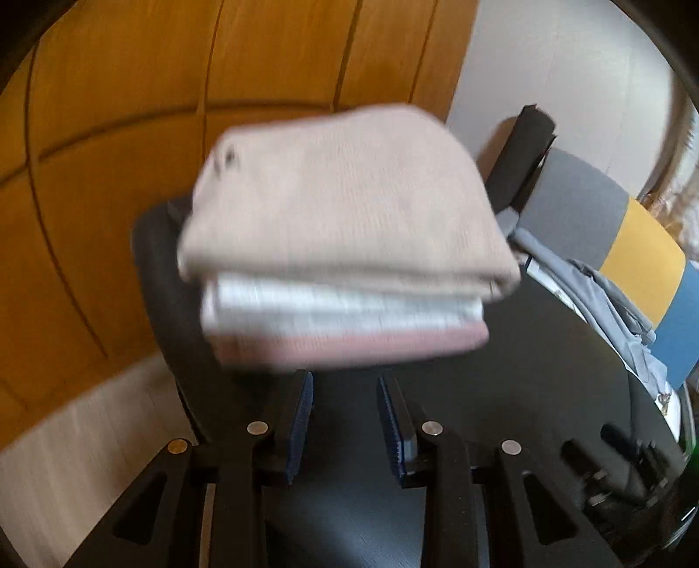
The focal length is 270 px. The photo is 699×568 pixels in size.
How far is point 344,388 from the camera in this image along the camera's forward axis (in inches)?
7.78

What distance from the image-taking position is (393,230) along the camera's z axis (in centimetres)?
14.7

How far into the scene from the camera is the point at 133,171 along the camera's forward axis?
1.274 ft

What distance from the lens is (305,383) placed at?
0.098 m

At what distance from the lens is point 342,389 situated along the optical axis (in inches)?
7.72

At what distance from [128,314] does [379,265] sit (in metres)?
0.785

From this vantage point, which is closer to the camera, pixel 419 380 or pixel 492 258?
pixel 492 258

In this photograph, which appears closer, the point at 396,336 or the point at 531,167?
the point at 396,336

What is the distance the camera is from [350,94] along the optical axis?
2.120 feet

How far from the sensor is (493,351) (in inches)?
10.15

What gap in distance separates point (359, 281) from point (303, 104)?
691 millimetres

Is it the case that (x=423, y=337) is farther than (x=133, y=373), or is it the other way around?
(x=133, y=373)

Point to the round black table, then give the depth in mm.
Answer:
[546, 358], 266 mm

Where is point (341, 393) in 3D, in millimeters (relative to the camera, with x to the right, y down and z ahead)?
(-3, 68, 194)

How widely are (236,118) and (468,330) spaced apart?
65.2 centimetres

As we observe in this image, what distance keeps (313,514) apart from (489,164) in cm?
139.0

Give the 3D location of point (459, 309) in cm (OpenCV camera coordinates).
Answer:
(8.7, 0.5, 19.1)

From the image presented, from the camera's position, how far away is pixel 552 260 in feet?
2.095
